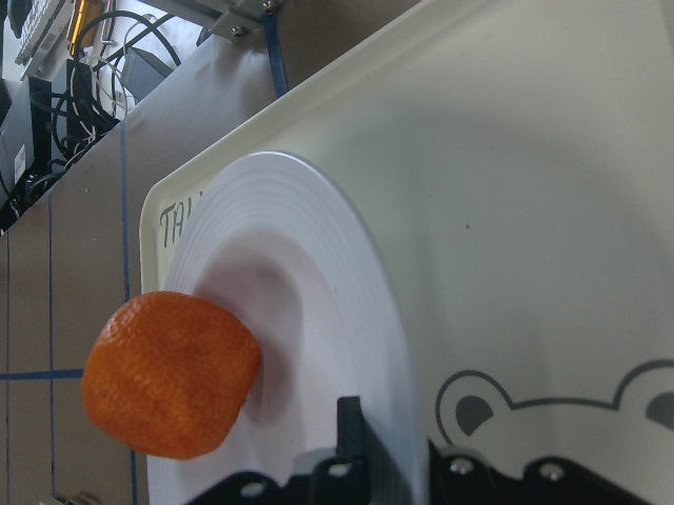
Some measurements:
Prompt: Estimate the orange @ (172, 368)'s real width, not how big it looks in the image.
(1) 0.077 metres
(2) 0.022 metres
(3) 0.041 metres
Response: (1)

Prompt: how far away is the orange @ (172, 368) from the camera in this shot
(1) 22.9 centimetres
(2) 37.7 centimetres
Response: (1)

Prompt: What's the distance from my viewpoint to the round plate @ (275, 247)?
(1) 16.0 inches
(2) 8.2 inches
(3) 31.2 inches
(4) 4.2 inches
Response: (2)

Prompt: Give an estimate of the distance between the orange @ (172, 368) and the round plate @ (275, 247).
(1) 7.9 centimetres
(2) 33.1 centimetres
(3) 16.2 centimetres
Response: (1)

